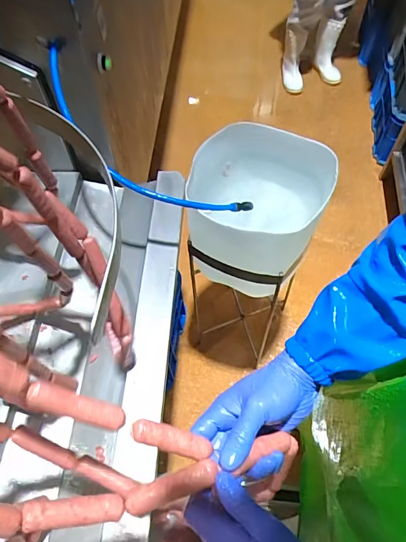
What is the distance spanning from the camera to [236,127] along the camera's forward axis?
2.794 feet

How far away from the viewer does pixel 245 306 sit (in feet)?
4.579

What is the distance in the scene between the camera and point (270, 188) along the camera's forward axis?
0.921m

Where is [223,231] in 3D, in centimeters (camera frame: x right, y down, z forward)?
(3.9, -7.4, 76.3)

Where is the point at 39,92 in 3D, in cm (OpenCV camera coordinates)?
(-32.4, -35.3, 79.6)

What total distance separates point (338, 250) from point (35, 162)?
1.298 meters

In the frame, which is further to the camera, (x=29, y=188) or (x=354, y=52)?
(x=354, y=52)

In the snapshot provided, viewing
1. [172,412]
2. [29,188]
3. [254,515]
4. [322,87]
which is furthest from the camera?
[322,87]

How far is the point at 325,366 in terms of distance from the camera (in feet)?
1.288

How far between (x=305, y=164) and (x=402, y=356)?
600 millimetres

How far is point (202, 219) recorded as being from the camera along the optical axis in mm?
766

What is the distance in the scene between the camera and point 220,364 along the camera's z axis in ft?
4.501

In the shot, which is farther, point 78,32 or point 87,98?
point 87,98

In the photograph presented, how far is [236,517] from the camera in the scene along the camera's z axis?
339 mm

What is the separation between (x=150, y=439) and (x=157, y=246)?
56.8cm

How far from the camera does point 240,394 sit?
0.399 m

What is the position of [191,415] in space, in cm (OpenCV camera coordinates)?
(-3.7, 47.2, 130.9)

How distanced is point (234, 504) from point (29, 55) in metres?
0.814

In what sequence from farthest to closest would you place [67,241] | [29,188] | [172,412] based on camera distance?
[172,412]
[67,241]
[29,188]

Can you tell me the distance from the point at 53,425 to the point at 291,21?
1919 mm

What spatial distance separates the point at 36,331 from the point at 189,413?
2.231ft

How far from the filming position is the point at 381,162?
69.06 inches

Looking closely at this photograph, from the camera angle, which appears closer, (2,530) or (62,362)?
(2,530)
